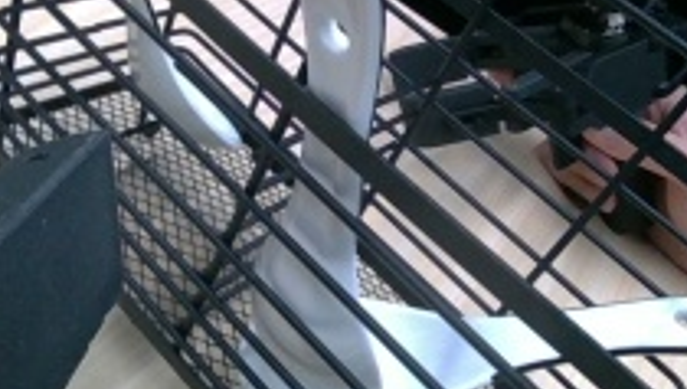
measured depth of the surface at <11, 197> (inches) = 2.9
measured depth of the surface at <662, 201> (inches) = 13.5
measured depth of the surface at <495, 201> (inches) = 13.6
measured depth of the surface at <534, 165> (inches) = 14.9
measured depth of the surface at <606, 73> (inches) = 11.4
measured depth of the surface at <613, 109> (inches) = 7.1
